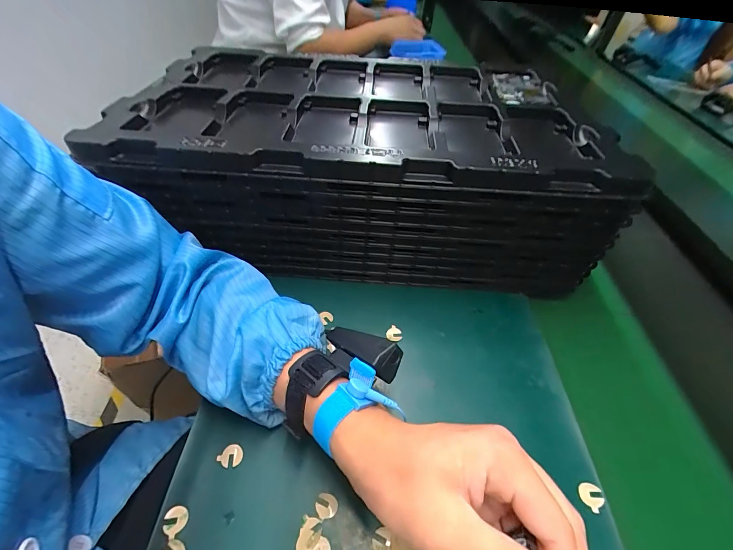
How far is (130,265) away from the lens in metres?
0.273

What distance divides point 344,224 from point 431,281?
5.45 inches

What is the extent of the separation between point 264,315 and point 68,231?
0.491 ft

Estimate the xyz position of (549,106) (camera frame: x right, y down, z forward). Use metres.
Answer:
(0.230, -0.212, 0.413)

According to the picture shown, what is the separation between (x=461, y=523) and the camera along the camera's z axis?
0.556ft

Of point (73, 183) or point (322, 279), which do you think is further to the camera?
point (322, 279)

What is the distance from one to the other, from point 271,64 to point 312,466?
1.713 ft

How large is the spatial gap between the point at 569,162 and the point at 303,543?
40.3cm

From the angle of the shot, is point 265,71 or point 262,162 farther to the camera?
point 265,71

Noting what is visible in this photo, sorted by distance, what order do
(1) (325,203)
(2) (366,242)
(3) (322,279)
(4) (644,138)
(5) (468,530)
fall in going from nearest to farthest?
(5) (468,530)
(1) (325,203)
(2) (366,242)
(3) (322,279)
(4) (644,138)

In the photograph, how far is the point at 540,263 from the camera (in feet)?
1.278

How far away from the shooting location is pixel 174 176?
32.1 cm

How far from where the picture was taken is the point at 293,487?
0.269 metres

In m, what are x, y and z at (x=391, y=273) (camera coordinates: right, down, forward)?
(0.032, -0.002, 0.413)

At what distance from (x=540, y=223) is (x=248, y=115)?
0.364m

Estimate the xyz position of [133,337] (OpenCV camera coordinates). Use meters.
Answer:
(-0.217, 0.058, 0.307)

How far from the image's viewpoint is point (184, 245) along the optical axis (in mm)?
317

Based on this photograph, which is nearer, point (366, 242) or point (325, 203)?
point (325, 203)

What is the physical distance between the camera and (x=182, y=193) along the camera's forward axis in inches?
13.19

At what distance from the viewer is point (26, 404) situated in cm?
26.6

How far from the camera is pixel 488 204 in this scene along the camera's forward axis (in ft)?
1.080

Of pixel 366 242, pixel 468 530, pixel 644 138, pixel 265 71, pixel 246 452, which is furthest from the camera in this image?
pixel 644 138

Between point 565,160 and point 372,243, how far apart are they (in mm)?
212
